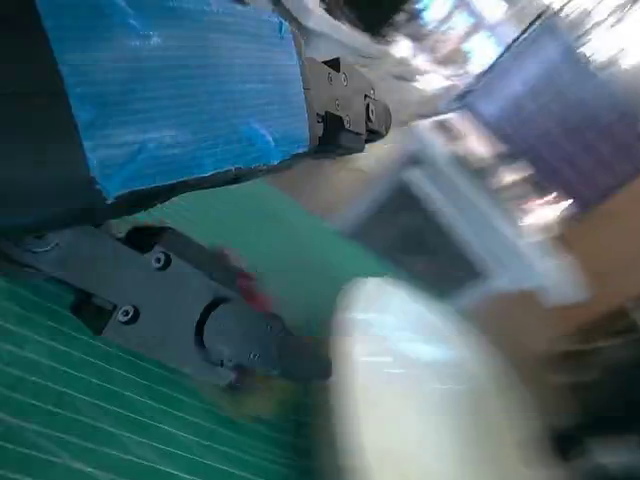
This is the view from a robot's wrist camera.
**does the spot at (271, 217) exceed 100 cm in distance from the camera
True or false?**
False.

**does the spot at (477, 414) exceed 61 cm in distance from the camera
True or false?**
False.

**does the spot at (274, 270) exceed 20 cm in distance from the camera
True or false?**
True.

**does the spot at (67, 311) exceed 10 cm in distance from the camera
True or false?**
True.

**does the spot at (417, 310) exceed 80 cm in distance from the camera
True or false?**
False.

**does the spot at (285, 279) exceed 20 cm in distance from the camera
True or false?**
True.

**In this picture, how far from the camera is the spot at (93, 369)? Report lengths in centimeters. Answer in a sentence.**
The spot at (93, 369) sits about 20.7 cm away.

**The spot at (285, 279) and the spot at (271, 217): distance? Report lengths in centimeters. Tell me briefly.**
About 8.3 cm.

